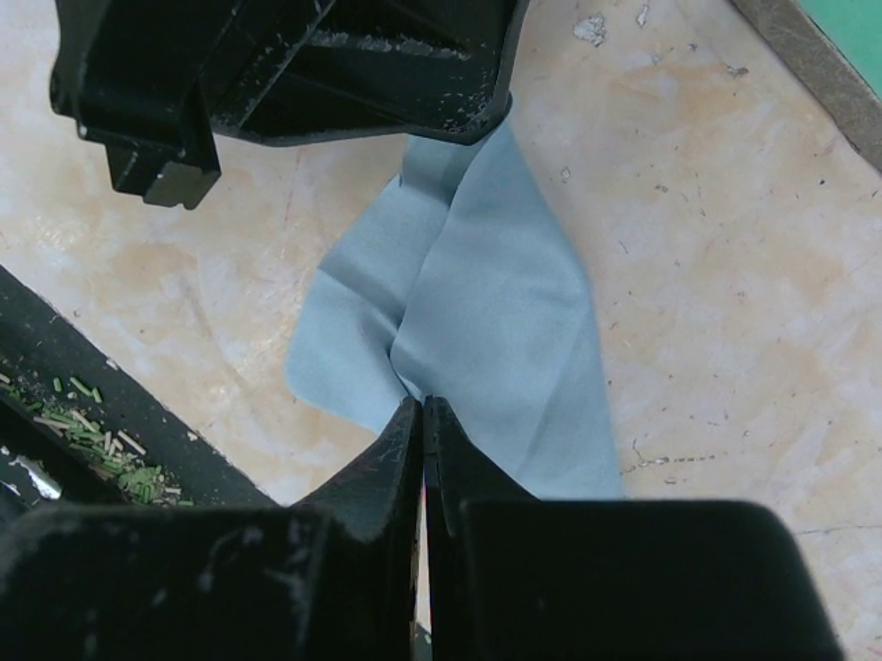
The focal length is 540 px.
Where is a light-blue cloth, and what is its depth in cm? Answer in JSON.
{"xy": [451, 295], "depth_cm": 15.6}
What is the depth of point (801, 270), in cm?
16.2
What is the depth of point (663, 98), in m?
0.151
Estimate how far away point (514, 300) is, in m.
0.158
